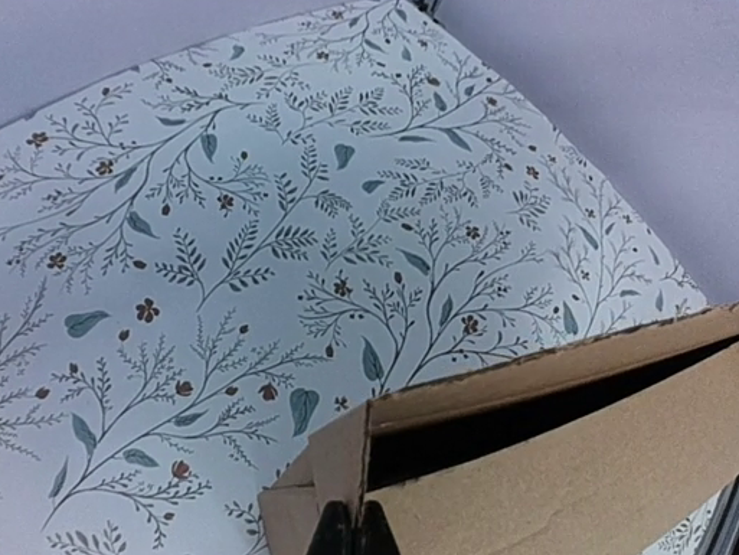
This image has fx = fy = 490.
**Could you estimate how far the point at 137,407 is from the camera? No need to be exact.**
282 mm

**Check whether the point at 143,150 lies at a greater depth than the point at 491,176. Answer yes or no.**
no

**Order the point at 474,330 and the point at 128,479 by distance to the camera: which is closest?**
the point at 128,479

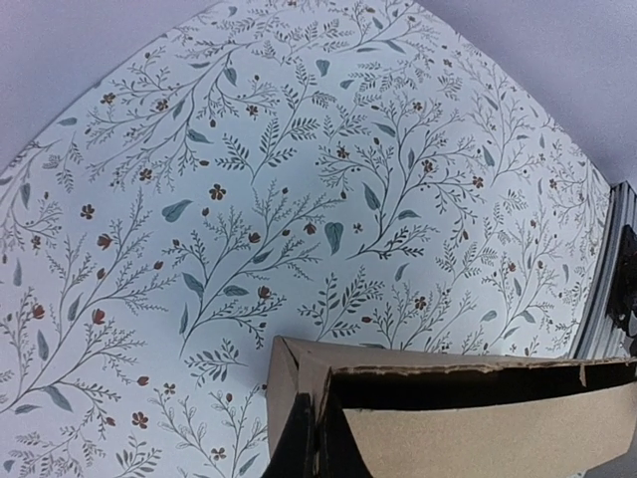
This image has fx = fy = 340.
**Could you estimate how far the point at 103,89 is from the camera? No need to be exact.**
337 mm

**Check whether the point at 294,206 lies at a greater depth than the point at 448,41. Answer yes or no.**
no

**Order the point at 220,436 and the point at 312,188 by distance to the camera: which is closest?**
the point at 220,436

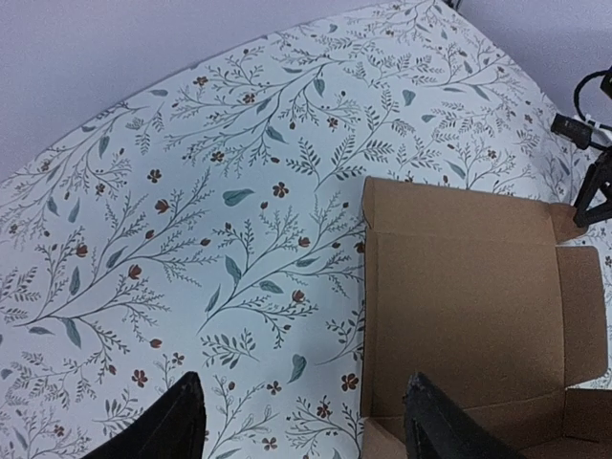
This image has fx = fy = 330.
**Could you estimate how far the point at 551,344 is from the camera? No need to be exact.**
287 mm

**Check whether the point at 36,242 lies at a greater depth than the point at 264,67. Answer yes or no.**
no

**Order the point at 533,267 and the point at 220,434 by distance to the camera: which is closest?**
the point at 220,434

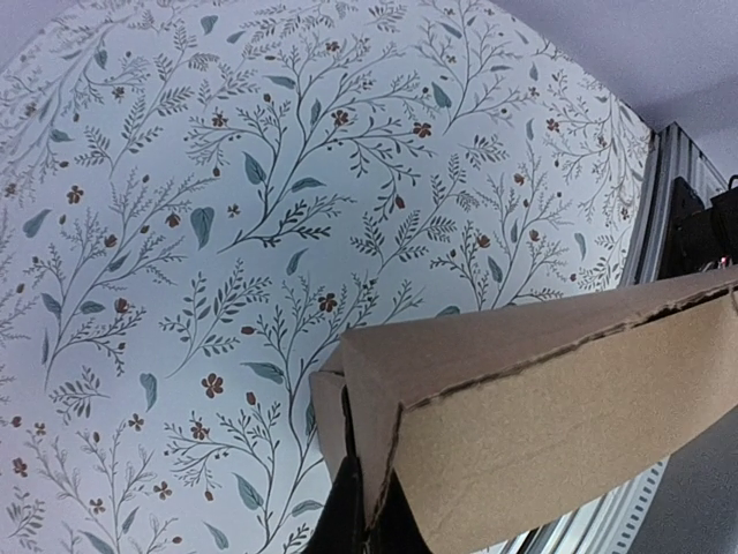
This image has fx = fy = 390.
**Could you estimate how far the point at 226,219 is from the camera? No need to be exact.**
290 mm

**Check whether the point at 305,345 lies at a greater depth than the point at 480,469. Answer yes or no.**
yes

**Order the point at 356,224 and the point at 285,453 by distance to the camera: which is closest?**
the point at 285,453

